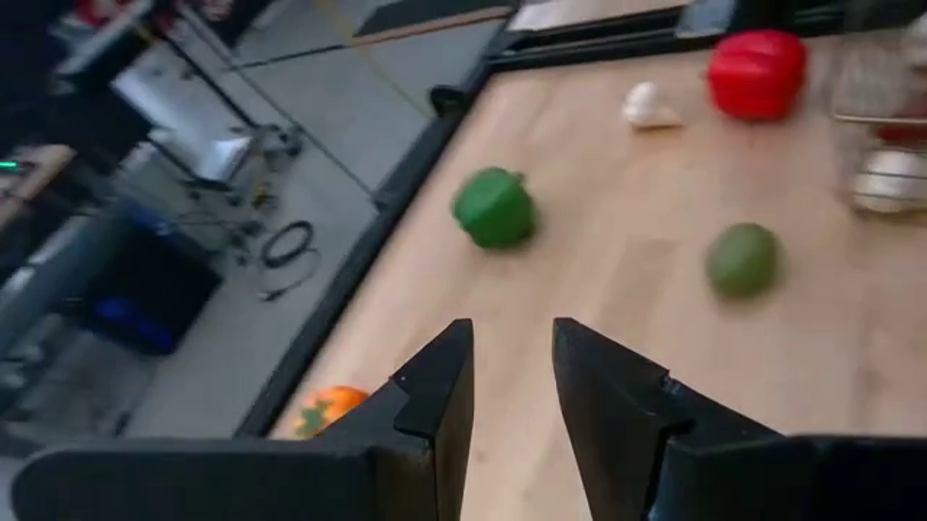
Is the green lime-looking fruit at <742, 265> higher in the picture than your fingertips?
yes

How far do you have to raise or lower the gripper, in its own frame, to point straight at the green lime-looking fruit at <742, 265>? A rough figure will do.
68 mm down

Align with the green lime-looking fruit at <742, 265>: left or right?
right

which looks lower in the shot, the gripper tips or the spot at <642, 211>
the gripper tips

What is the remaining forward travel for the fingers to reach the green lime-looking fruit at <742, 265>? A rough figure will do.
~242 mm

